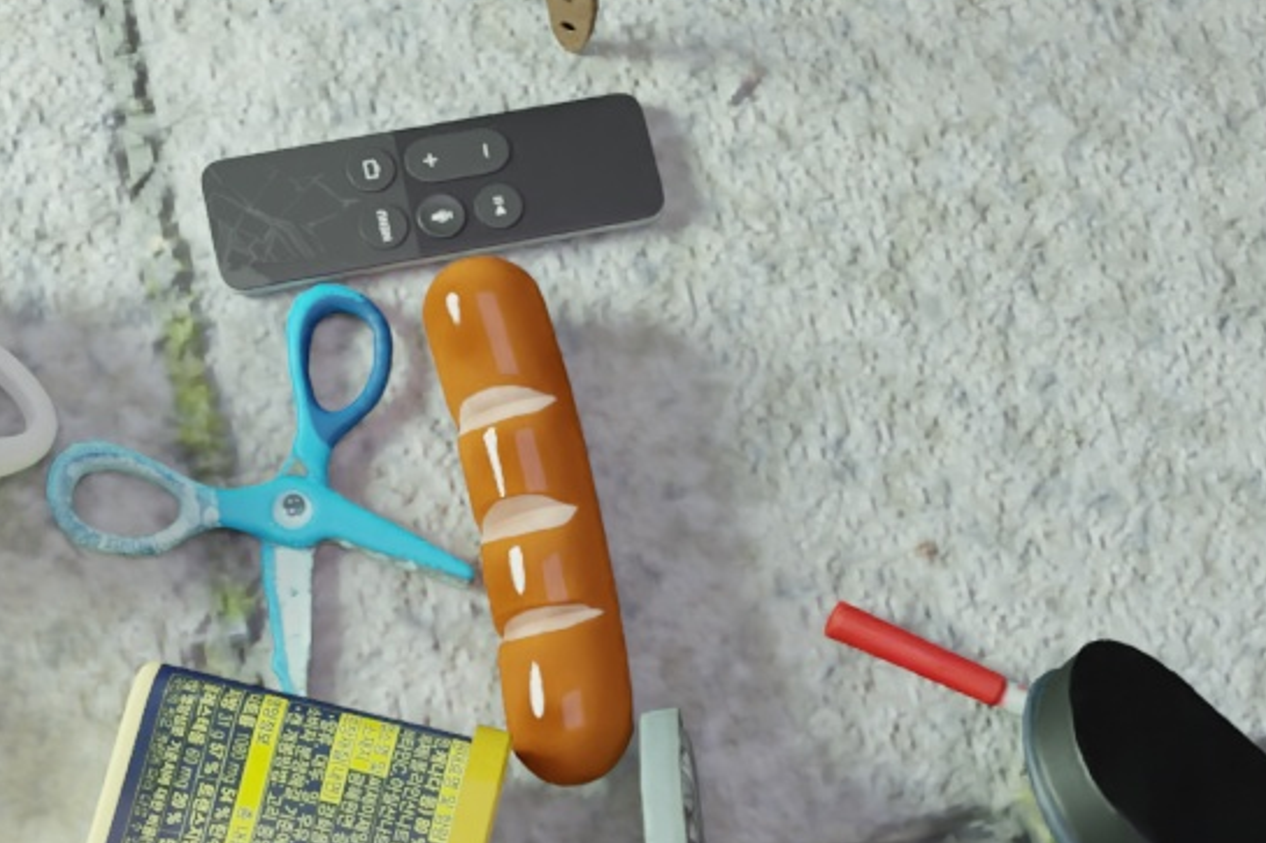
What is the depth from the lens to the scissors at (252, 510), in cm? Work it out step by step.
Opposite edges: (65, 535), (389, 323)
Physical size across the view ≈ 11.9 cm
Size in pixels = sqrt((389 - 65)^2 + (535 - 323)^2) = 387 px
Focal length ≈ 2130 px
Depth = focal length * physical size / size in pixels = 2130 * 11.9 / 387 = 65.5 cm
